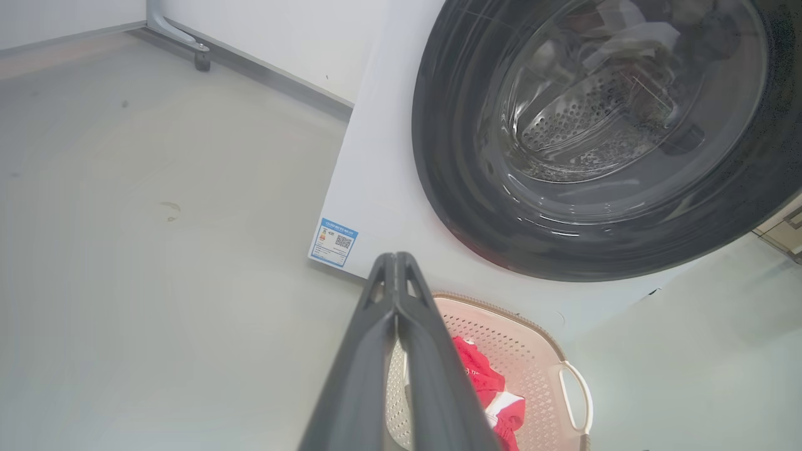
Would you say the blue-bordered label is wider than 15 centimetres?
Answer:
No
